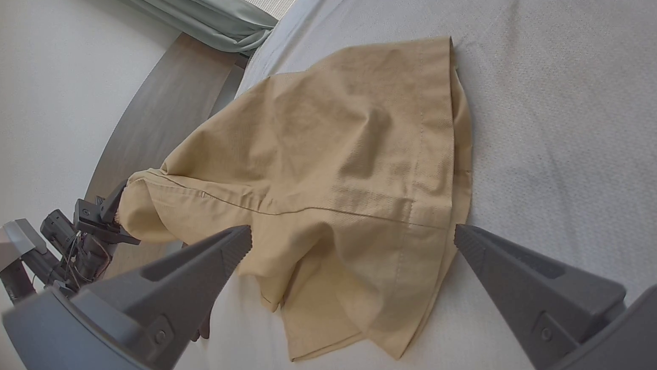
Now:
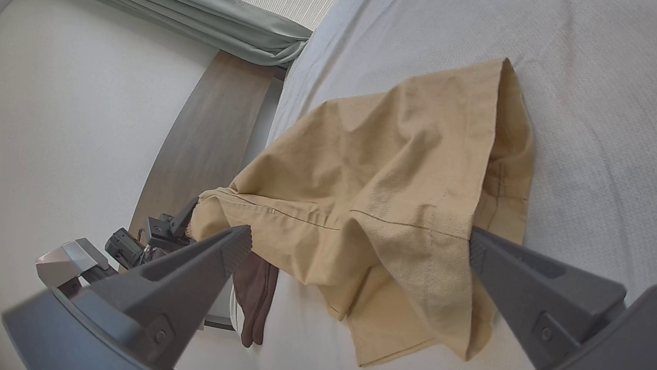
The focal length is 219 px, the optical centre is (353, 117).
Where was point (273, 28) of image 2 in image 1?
[238, 14]
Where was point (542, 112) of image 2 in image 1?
[478, 92]
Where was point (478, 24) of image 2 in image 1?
[426, 10]
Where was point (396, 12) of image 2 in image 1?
[354, 0]
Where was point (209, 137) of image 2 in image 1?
[163, 123]
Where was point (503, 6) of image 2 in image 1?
out of view
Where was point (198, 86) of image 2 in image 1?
[156, 68]
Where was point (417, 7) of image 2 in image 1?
out of view
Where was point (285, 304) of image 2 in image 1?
[227, 296]
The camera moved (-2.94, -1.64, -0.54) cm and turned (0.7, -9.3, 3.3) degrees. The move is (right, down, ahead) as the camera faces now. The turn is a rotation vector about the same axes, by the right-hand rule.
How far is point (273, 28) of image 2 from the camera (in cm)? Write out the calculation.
Match in image 1: (238, 14)
Lens distortion: too large to triangulate
Estimated depth ≈ 119.9 cm
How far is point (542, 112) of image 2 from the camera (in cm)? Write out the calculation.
Match in image 1: (478, 92)
Lens distortion: too large to triangulate
Estimated depth ≈ 12.2 cm
